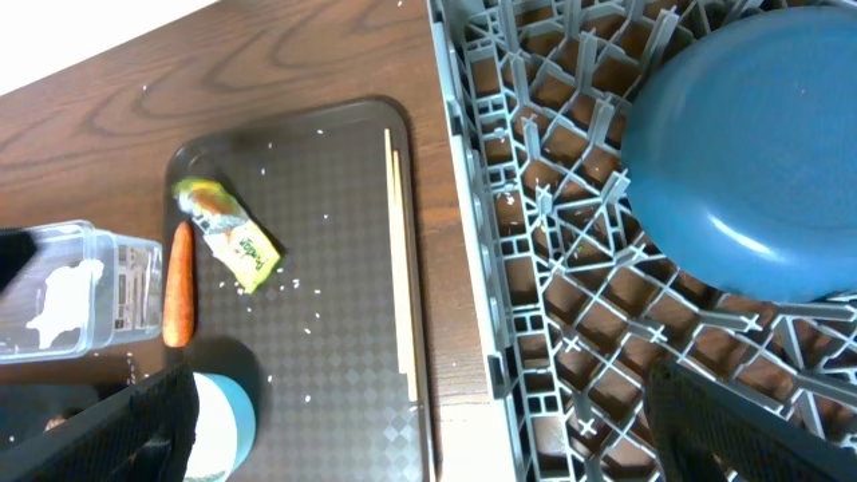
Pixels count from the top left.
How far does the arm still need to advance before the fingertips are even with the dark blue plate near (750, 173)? The dark blue plate near (750, 173) is 18.3 cm ahead.
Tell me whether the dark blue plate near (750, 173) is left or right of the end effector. Right.
